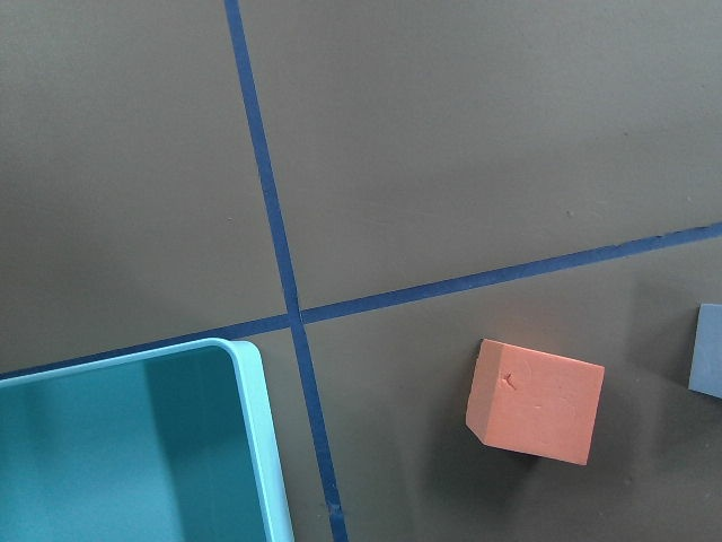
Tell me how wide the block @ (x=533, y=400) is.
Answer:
0.077 m
